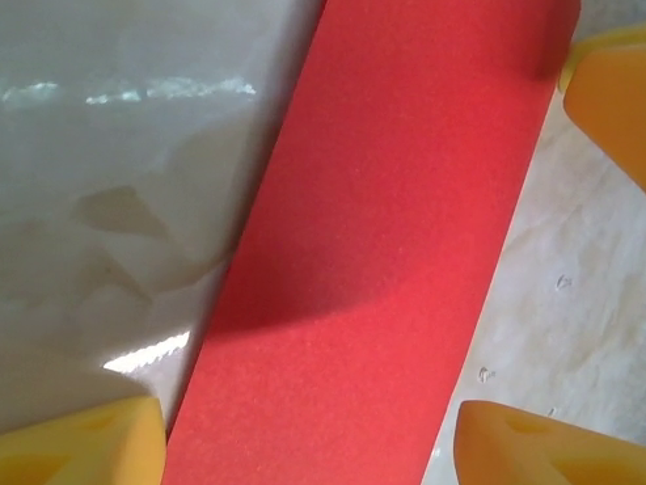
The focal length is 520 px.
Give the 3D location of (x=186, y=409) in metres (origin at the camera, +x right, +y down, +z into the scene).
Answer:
(-0.026, 0.032, 0.097)

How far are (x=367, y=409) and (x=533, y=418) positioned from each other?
61 mm

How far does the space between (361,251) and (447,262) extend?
0.04 m

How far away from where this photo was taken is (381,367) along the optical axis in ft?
0.45

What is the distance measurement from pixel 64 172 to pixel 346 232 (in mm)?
59

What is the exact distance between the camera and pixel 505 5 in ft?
0.42

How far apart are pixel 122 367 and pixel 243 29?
0.06 metres

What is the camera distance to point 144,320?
8.6 cm

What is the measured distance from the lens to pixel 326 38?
0.310 ft

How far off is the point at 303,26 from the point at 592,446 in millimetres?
80

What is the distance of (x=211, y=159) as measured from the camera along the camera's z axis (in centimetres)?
8.6

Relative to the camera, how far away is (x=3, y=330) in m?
0.07

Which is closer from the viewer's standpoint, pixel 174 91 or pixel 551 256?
pixel 174 91

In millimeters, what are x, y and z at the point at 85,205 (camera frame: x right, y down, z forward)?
(-35, -5, 74)

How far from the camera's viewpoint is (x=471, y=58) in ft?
0.41

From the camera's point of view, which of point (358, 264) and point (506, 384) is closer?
point (358, 264)

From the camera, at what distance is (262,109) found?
3.53 inches

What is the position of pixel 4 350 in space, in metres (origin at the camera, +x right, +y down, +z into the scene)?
(-0.046, 0.016, 0.072)

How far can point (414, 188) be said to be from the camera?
124 mm

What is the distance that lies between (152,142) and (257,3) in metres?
0.03

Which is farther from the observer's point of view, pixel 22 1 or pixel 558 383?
pixel 558 383

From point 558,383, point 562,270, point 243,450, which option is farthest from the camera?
point 558,383

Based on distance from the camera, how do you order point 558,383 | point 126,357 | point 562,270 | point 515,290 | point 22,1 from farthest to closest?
point 558,383, point 562,270, point 515,290, point 126,357, point 22,1
